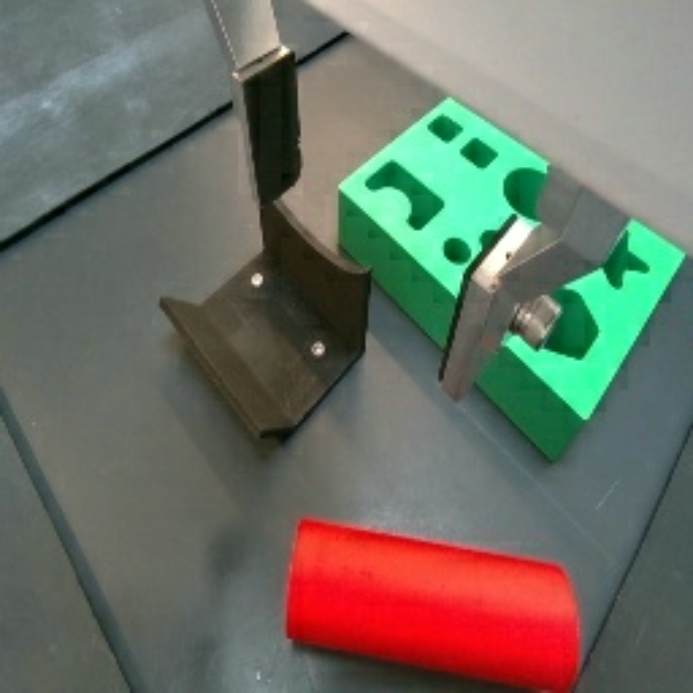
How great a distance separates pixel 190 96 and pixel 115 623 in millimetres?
393

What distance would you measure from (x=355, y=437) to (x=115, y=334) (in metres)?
0.209

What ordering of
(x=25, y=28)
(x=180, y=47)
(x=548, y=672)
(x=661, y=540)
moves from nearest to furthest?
(x=548, y=672)
(x=661, y=540)
(x=25, y=28)
(x=180, y=47)

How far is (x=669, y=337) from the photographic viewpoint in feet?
1.167

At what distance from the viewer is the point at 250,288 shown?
1.190 ft

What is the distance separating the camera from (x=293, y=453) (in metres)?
0.305

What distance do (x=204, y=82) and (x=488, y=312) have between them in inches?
17.94

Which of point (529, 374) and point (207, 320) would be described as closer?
point (529, 374)

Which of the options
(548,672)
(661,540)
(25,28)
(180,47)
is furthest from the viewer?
(180,47)

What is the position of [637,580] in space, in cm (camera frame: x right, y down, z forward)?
(18.4, 10.9, 25.8)

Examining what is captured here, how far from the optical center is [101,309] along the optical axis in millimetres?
358

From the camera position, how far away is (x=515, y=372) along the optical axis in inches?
11.53

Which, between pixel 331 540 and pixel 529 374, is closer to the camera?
pixel 331 540

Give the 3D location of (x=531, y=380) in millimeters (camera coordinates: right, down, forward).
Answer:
(131, 17, 284)

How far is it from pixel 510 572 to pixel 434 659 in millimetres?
53

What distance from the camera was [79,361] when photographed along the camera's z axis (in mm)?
335

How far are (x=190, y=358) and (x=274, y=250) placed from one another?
0.323 ft

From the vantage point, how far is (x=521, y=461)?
0.305 metres

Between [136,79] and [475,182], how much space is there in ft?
1.147

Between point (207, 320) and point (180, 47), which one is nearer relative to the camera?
point (207, 320)

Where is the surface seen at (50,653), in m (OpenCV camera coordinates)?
(-0.154, 0.123, 0.223)

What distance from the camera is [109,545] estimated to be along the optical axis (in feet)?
0.900

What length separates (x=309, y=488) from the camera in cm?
29.4
